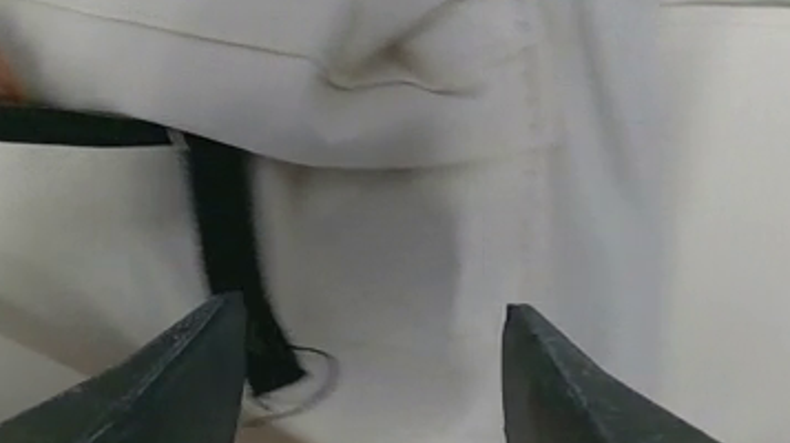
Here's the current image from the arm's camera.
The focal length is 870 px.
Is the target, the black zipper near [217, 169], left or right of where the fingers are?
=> Left
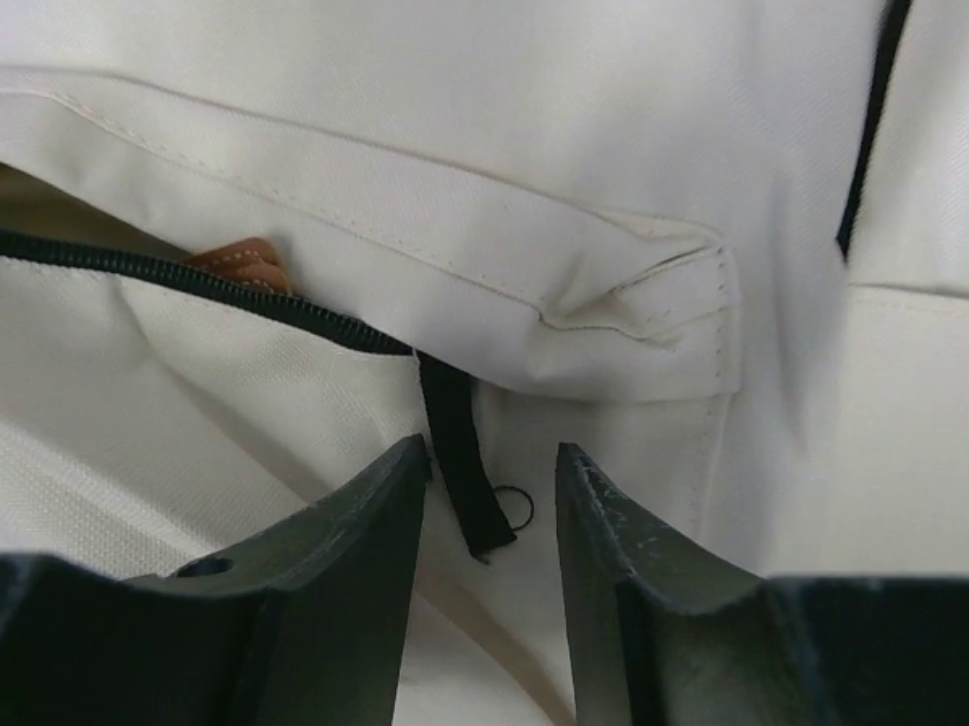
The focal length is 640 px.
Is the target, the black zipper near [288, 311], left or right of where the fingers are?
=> Left
